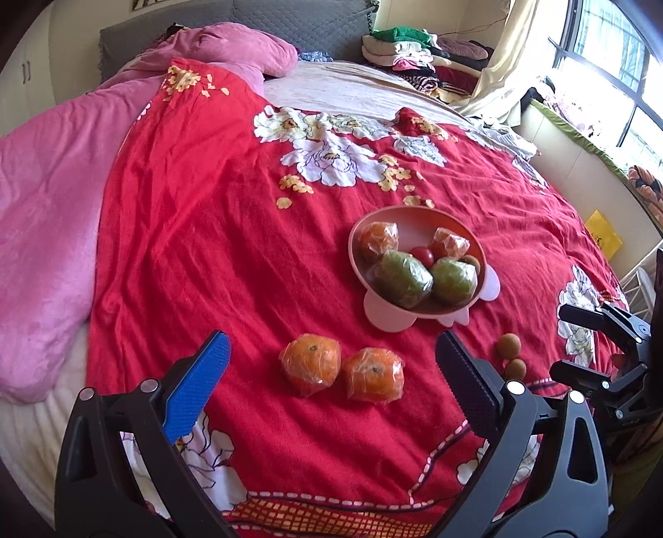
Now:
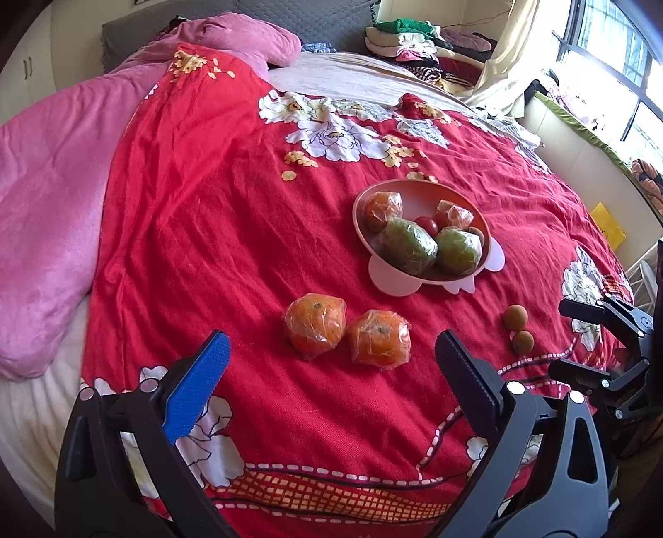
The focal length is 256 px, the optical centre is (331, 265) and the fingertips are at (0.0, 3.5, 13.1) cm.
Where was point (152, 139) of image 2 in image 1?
[144, 164]
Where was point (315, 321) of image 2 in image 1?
[312, 364]
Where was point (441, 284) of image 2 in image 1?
[435, 318]
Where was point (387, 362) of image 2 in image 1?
[381, 398]
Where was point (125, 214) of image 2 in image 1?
[120, 244]
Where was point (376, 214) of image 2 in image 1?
[372, 247]
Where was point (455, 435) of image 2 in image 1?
[446, 462]
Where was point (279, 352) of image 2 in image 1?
[277, 389]
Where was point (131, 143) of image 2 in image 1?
[124, 169]
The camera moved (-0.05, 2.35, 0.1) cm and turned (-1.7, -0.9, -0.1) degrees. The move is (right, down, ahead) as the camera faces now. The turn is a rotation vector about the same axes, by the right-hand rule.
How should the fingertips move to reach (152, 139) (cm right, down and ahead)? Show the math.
Same point in image 1: (144, 164)
Lens distortion: too large to triangulate
Depth: about 19.8 cm
Right of the camera: about -19.0 cm
Down from the camera: about -13.4 cm
From the fingertips = (right, down, depth) - fingertips = (-19.0, -13.4, 19.8) - (0.0, 3.5, 13.1) = (-19.0, -16.9, 6.7) cm
Would closing now pinch that exact spot? no
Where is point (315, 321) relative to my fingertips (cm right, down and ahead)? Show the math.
Same point in image 1: (312, 364)
Lens distortion: too large to triangulate
Depth: about 15.4 cm
Right of the camera = (x - centre x) * depth / focal length = (315 - 331) * 15.4 / 256 = -1.0 cm
Down from the camera = (y - centre y) * depth / focal length = (321 - 265) * 15.4 / 256 = 3.4 cm
From the fingertips = (right, down, depth) - fingertips = (-1.0, 3.4, 15.4) - (0.0, 3.5, 13.1) = (-1.0, -0.1, 2.3) cm
Would closing now pinch that exact spot? no
